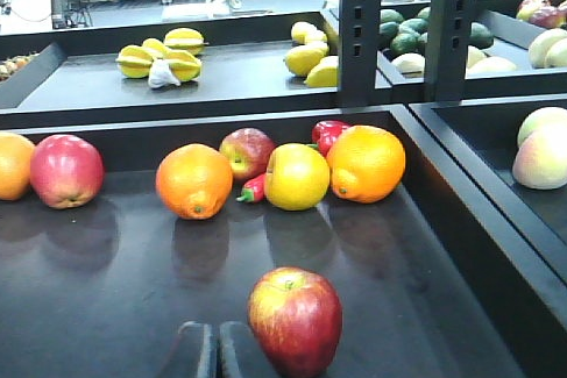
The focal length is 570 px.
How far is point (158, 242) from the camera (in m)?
0.687
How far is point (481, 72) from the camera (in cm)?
92.1
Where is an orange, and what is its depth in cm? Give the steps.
Location: (195, 173)
Endpoints: (163, 158), (224, 201)
Span in the image = sqrt((224 - 163)^2 + (201 - 158)^2) = 75 px
Actual span ≈ 9.2 cm
Distance from the camera = focal length * actual span / span in the image = 570 * 9.2 / 75 = 69.9 cm
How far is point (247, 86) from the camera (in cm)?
123.5
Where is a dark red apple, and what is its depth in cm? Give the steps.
Location: (68, 171)
Endpoints: (30, 171), (104, 171)
Span in the image = 104 - 30 = 74 px
Actual span ≈ 9.3 cm
Distance from the camera = focal length * actual span / span in the image = 570 * 9.3 / 74 = 71.6 cm
